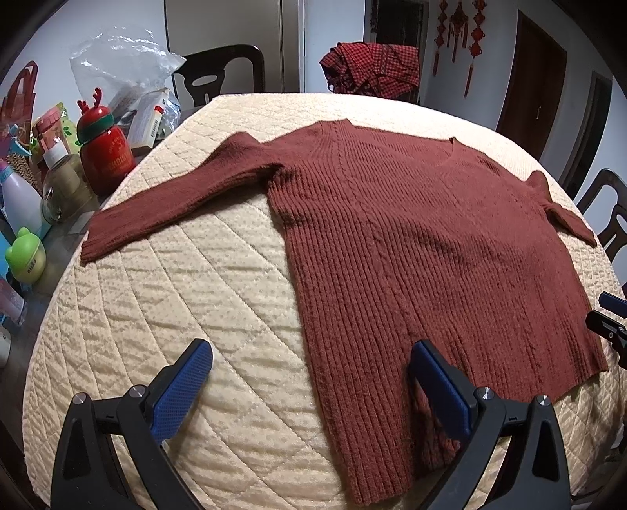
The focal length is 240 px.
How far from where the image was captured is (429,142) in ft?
1.015

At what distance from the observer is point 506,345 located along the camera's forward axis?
4.41 inches

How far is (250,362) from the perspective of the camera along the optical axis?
124 mm

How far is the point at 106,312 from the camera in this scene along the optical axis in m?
0.135

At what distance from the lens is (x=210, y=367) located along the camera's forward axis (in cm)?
11.3

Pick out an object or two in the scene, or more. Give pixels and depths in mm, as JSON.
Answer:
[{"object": "quilted cream tabletop", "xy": [188, 298], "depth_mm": 147}]

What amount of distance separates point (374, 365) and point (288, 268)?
85 millimetres

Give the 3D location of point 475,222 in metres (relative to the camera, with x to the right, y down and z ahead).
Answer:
(0.153, -0.042, 0.180)

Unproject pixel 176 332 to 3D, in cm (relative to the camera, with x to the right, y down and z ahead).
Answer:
(-8.3, 4.0, 13.1)

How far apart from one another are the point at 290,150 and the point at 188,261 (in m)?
0.164

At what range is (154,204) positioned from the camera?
7.77 inches

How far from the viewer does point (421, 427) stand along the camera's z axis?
0.303 feet

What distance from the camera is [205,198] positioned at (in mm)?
194

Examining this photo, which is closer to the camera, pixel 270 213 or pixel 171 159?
pixel 270 213

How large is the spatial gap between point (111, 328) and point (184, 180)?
0.535 feet

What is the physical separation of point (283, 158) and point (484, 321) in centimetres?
22.1

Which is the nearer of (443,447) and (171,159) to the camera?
(443,447)

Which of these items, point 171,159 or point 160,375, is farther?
point 171,159
